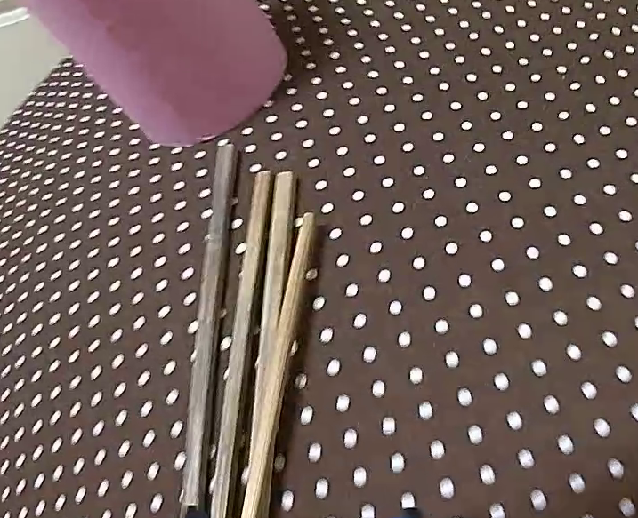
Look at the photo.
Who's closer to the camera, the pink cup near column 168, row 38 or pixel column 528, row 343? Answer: Should be pixel column 528, row 343.
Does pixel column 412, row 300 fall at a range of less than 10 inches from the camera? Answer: yes
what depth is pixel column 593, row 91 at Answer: Roughly 18.7 centimetres.
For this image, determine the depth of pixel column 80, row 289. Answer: It's roughly 22.7 centimetres from the lens.
